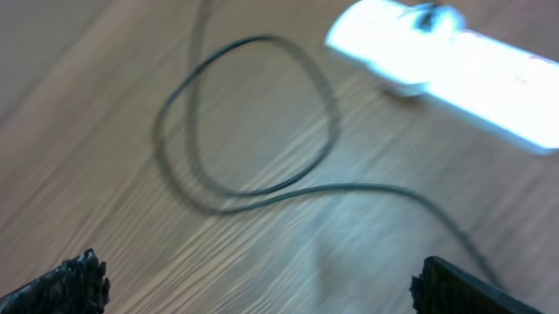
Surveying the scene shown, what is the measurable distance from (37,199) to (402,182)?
0.453m

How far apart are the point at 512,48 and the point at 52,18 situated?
56.2 cm

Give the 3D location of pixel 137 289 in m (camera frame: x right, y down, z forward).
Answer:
(-0.152, 0.142, 0.334)

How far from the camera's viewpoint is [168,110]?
1.259ft

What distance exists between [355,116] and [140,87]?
279 millimetres

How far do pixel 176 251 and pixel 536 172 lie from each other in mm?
331

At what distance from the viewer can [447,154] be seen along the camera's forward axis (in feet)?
0.918

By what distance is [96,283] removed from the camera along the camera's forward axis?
8.7 cm

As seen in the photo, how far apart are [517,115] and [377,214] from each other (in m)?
0.131

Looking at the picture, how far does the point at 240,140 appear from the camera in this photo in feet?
1.125

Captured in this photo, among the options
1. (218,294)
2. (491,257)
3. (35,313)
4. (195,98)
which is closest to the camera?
(35,313)

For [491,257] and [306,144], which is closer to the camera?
[491,257]

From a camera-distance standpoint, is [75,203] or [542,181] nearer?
[542,181]

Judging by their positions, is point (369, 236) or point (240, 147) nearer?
point (369, 236)

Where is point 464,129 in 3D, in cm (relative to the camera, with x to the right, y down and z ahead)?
(15.9, -2.4, 28.1)

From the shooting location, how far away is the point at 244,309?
0.971 feet

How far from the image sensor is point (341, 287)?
277 mm

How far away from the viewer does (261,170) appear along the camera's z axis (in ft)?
1.071

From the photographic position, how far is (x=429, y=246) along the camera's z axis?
0.266m

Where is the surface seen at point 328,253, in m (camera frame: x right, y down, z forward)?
(0.043, 0.086, 0.288)

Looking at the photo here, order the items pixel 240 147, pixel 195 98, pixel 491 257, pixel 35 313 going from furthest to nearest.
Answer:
pixel 195 98 → pixel 240 147 → pixel 491 257 → pixel 35 313

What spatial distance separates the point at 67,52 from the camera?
47.8 cm

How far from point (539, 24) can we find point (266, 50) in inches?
10.03
